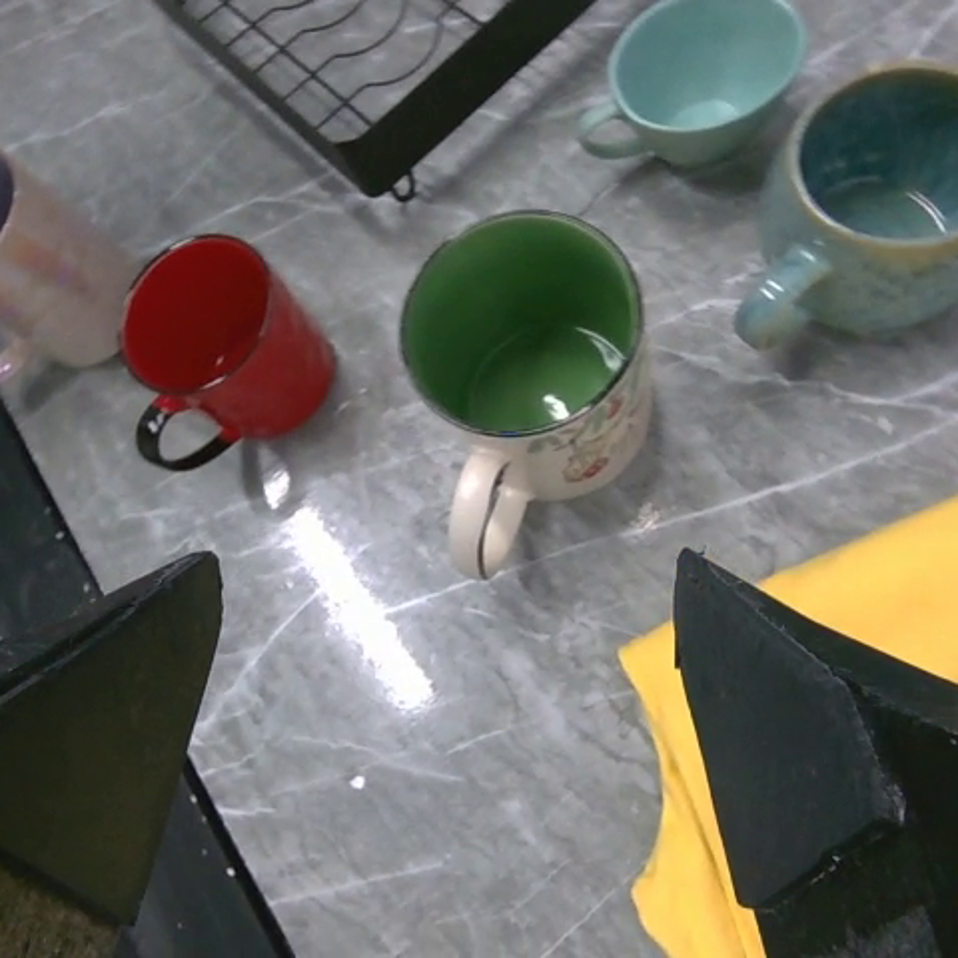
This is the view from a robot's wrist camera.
are your jaws right of the light teal cup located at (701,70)? (yes/no)

No

Please say which way the red mug must be moved horizontally for it to be centred in this photo.

Right

Would the fingertips undershoot the red mug if the gripper advanced 0.4 m? (yes/no)

No

Which direction in the image, down or up, should the red mug be moved toward the light teal cup?

Up

